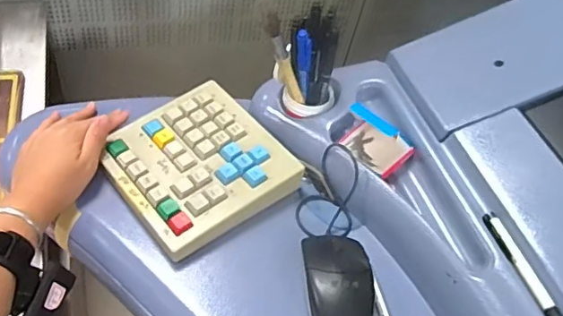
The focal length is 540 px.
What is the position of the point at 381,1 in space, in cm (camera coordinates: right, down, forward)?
(18.3, -29.3, 106.0)

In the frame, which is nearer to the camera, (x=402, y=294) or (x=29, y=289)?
(x=29, y=289)

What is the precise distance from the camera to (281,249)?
519 mm

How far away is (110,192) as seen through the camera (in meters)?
0.52

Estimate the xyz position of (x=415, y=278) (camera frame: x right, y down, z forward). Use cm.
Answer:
(12.0, 11.1, 49.7)

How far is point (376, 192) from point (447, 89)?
0.442ft

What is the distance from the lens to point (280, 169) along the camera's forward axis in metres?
0.53

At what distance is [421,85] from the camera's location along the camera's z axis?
569mm

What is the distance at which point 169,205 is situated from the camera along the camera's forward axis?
0.49m

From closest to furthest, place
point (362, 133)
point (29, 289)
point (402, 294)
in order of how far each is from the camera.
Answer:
1. point (29, 289)
2. point (402, 294)
3. point (362, 133)

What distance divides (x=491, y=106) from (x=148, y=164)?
1.098 feet

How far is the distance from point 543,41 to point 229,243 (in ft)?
1.20

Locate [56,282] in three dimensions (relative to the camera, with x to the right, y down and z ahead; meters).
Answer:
(-0.202, 0.111, 0.455)

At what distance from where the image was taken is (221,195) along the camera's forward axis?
505 mm

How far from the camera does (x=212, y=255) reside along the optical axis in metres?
0.50

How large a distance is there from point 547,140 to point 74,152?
1.412ft

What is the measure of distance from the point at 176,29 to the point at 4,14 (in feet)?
0.99

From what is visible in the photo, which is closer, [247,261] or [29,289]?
[29,289]

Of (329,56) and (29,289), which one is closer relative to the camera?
(29,289)

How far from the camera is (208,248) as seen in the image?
50.0 centimetres

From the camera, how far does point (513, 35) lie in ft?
1.89

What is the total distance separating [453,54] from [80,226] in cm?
41.6

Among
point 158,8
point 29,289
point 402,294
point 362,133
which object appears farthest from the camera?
point 158,8
